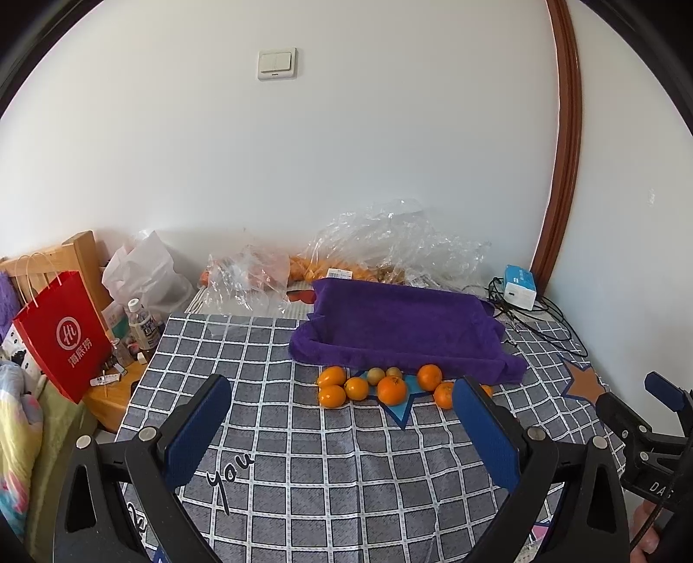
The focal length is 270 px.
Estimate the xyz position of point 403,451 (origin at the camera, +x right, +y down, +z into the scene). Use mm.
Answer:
(75, 186, 285)

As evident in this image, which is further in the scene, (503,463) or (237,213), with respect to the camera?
(237,213)

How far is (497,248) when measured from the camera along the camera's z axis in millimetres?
672

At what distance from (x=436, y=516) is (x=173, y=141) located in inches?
34.59

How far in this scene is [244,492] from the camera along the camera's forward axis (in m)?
0.23

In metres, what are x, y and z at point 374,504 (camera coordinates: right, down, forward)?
(0.034, 0.221, 0.227)

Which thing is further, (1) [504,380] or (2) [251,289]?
(2) [251,289]

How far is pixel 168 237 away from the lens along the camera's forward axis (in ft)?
2.04

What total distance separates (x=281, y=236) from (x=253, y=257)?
0.13 m

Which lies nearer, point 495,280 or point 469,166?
point 469,166

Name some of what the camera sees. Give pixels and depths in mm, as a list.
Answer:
- oranges (392, 390): 338 mm
- purple tray (403, 325): 491 mm
- checked cloth (276, 438): 293 mm

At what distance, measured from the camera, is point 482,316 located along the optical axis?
0.48 m

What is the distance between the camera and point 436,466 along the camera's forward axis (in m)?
0.27

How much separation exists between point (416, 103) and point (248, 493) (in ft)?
2.52

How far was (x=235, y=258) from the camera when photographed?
52.4 cm

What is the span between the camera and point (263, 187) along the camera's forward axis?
1.896ft

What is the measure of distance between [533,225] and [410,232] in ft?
1.38

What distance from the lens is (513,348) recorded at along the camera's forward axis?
440 mm
